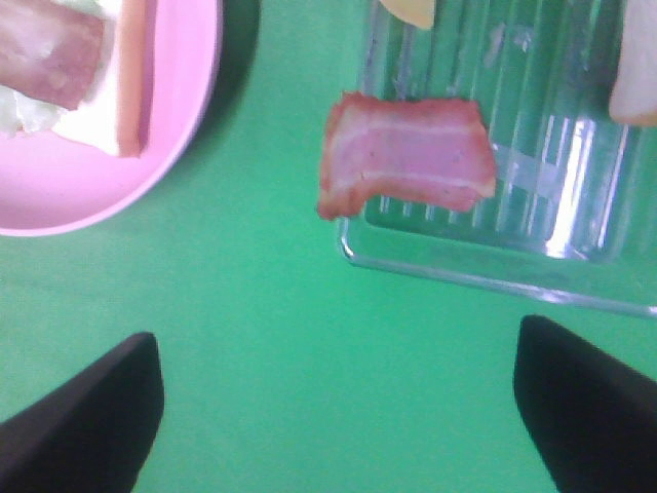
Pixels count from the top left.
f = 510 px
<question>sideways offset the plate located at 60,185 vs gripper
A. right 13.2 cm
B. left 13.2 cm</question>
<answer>B</answer>
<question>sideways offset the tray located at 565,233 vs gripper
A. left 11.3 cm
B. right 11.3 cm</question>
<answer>B</answer>
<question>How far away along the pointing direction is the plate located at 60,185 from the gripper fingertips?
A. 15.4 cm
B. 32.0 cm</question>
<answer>A</answer>
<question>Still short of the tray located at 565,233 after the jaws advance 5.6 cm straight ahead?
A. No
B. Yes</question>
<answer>B</answer>
